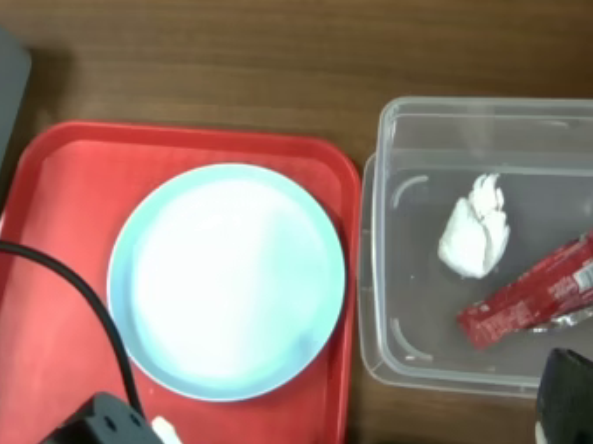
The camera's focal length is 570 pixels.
With 9 in more along my pointing direction, would I still be short of the round light blue plate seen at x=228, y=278? Yes or no?
Yes

